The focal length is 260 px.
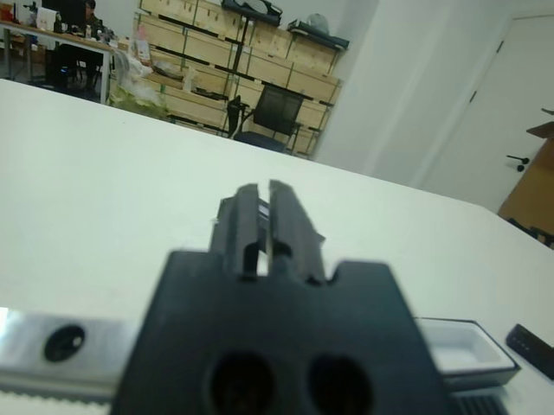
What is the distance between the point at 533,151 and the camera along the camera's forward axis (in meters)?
1.883

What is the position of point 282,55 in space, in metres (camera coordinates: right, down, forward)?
(0.229, -1.679, 2.800)

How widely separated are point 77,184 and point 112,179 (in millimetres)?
37

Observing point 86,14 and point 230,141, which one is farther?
point 86,14

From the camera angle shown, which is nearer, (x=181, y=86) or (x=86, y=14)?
(x=181, y=86)

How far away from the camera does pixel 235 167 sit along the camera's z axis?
482 mm

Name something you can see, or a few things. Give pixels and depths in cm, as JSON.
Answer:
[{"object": "desk", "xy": [86, 42], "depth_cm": 253.5}]

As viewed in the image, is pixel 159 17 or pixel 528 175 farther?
pixel 159 17

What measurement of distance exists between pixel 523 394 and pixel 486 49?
3355 millimetres

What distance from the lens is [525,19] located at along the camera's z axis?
2.067 meters

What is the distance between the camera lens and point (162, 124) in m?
0.589

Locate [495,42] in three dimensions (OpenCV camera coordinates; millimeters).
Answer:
(2220, -1578, 2330)

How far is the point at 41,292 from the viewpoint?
157 mm

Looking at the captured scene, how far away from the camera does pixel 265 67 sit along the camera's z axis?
2.520 meters

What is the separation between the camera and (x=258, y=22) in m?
2.609

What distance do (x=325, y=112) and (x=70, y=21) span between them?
3.196 m

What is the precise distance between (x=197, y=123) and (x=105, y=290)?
2.696m

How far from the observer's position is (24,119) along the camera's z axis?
38.9 cm
